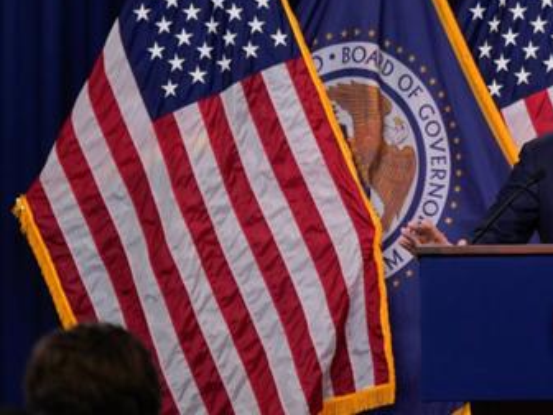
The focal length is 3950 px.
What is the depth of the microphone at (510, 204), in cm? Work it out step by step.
Opposite edges: (537, 171), (488, 245)
Real size across the line of sight ≈ 21.4 cm
Size in the image = √((537 − 488)² + (245 − 171)²) = 89 px
Depth = focal length × real size ÷ size in the image = 3950 × 21.4 ÷ 89 = 949.8 cm
